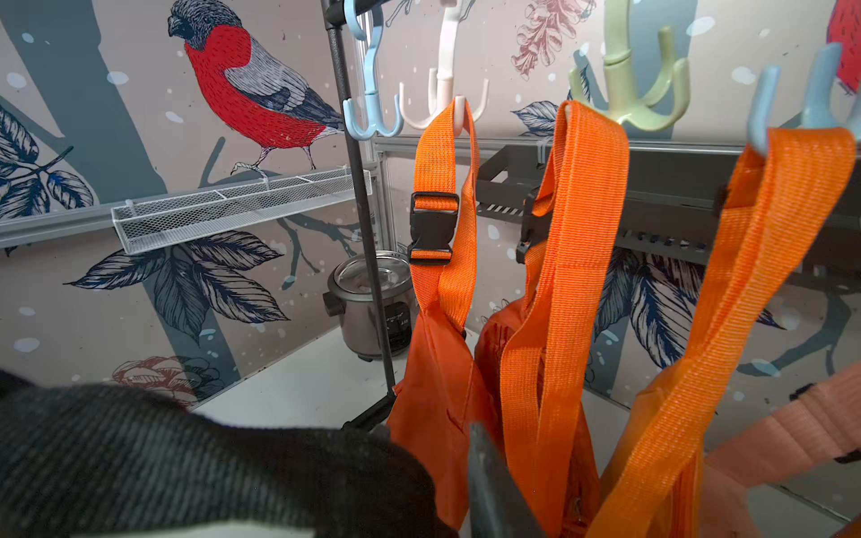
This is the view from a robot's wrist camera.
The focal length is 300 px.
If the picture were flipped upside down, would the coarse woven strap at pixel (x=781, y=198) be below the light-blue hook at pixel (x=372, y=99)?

No

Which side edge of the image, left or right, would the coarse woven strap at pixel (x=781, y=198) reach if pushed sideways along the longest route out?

Left

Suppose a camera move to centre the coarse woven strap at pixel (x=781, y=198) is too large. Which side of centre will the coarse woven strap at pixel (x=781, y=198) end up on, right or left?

Left

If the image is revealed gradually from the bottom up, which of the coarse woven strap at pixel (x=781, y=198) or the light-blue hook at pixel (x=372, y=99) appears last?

The light-blue hook

